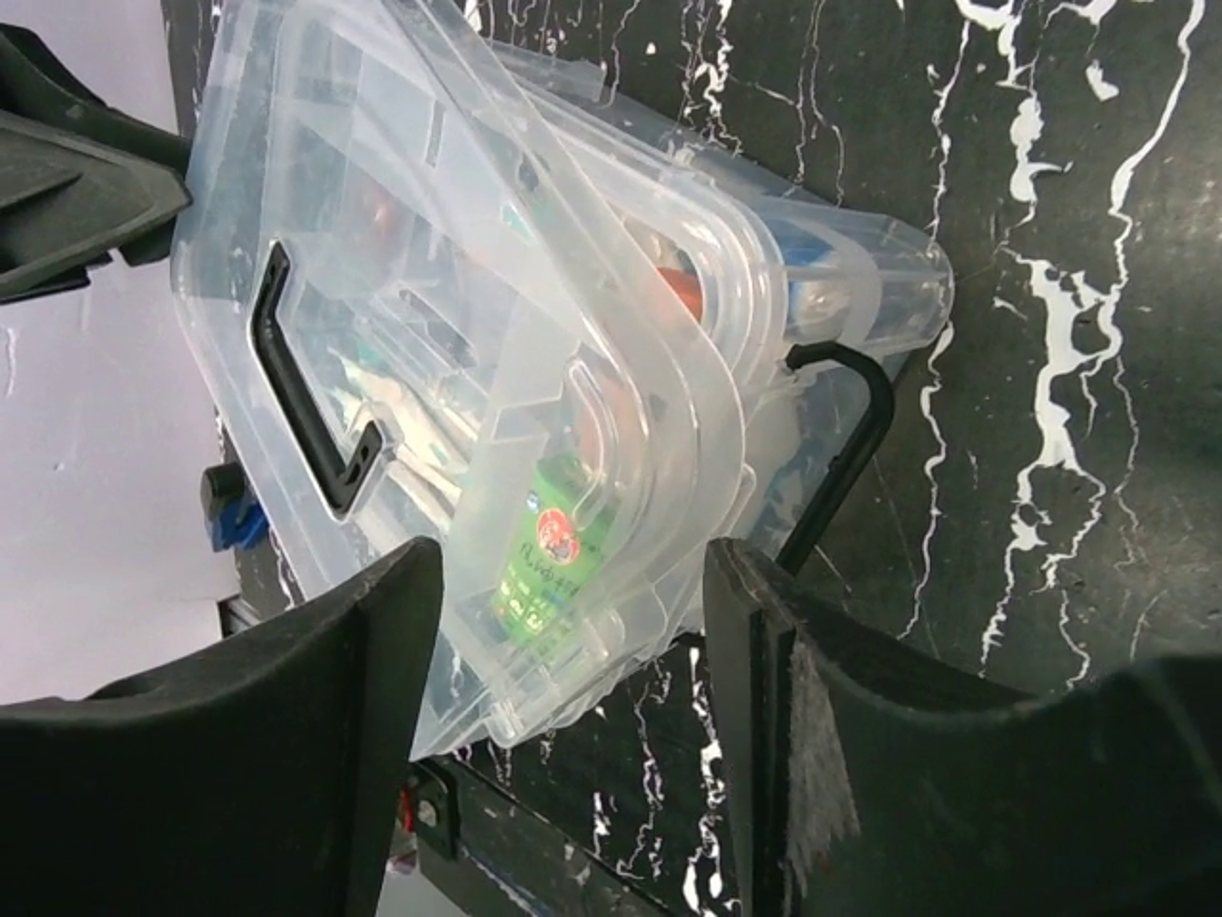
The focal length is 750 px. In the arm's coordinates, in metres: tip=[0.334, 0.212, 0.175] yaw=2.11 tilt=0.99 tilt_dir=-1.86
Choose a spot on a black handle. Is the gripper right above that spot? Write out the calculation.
Black handle: pixel (264, 333)
Going straight down, the gripper lands at: (662, 522)
Gap right in the image ≈ -0.185 m
Gap up in the image ≈ 0.035 m
Image right, in the arm's axes = (cos(yaw), sin(yaw)) = (cos(2.11), sin(2.11)) = (-0.513, 0.858)
Image up, in the arm's axes = (-sin(yaw), cos(yaw)) = (-0.858, -0.513)
Move = gap right × image right + gap up × image up = -0.185 × (-0.513, 0.858) + 0.035 × (-0.858, -0.513) = (0.065, -0.177) m
Goal = tip + move = (0.334, 0.212) + (0.065, -0.177) = (0.399, 0.035) m
Distance to move = √(0.065² + (-0.177)²) = 0.189 m
Lined up (within 0.02 m)? 0.189 ≥ 0.02, so no
